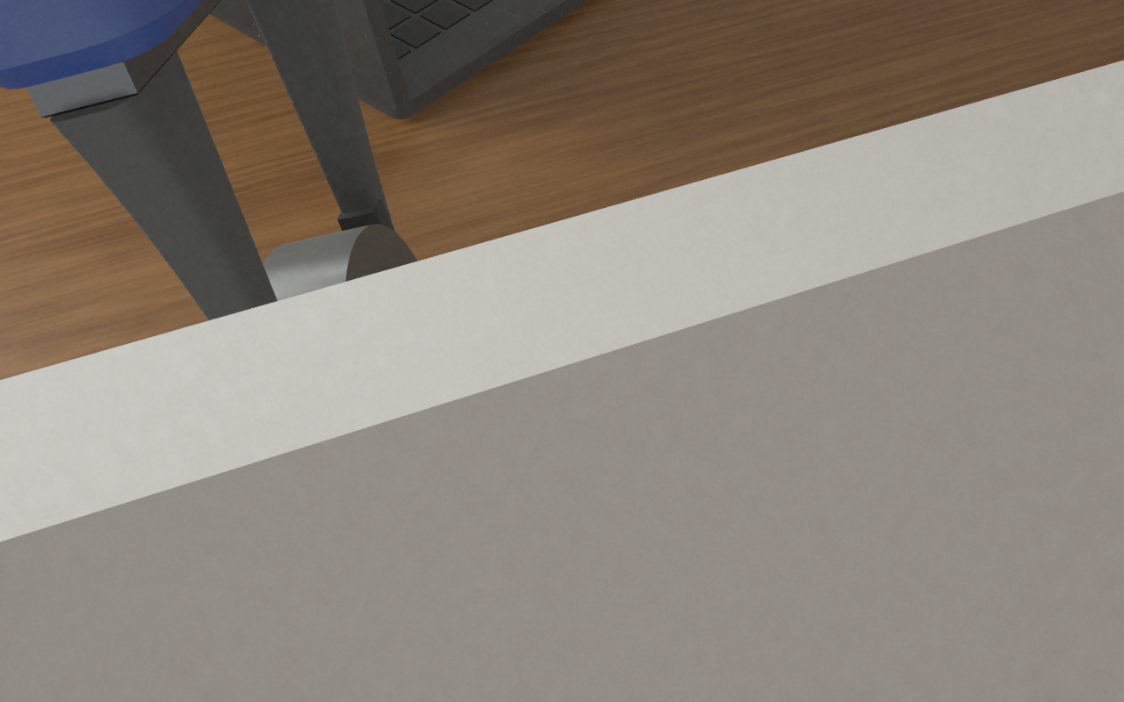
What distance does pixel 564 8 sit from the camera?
765 mm

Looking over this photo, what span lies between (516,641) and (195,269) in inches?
4.23

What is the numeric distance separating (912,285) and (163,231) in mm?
135

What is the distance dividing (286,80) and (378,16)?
13.64 inches

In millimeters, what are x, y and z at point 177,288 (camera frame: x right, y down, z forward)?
(-149, -24, 641)

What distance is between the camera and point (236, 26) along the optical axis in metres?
0.758

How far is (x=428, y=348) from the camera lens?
0.164m

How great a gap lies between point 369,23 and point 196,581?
0.527m

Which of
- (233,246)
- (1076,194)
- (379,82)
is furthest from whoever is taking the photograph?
(379,82)

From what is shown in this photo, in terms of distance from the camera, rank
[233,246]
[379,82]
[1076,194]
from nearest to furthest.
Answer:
[1076,194]
[233,246]
[379,82]

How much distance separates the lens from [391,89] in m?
0.694

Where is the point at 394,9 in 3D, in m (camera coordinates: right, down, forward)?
(-0.076, -0.155, 0.752)

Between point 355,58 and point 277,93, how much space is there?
5.1 centimetres

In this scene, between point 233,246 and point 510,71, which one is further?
point 510,71

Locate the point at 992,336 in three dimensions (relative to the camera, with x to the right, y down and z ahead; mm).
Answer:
(49, -2, 189)

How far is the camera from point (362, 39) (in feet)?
2.228

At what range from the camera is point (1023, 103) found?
7.55 inches

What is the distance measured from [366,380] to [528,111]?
22.40 inches

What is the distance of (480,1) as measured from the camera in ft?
2.481

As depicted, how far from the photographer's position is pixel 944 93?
0.729 metres

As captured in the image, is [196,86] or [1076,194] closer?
[1076,194]

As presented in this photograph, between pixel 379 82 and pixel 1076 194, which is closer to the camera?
pixel 1076 194

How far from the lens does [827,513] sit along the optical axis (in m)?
0.201
